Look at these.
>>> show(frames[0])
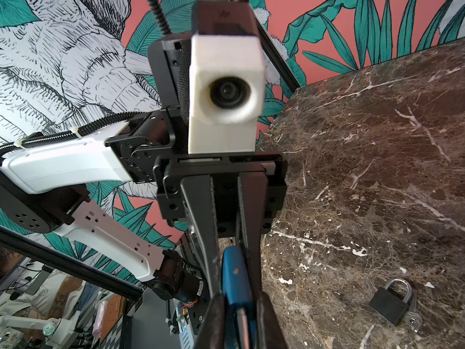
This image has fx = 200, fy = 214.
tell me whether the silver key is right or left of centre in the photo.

right

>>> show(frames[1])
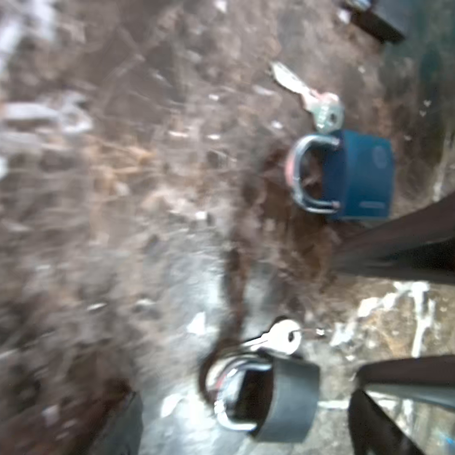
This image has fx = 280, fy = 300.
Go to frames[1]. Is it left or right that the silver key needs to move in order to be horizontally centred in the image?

left

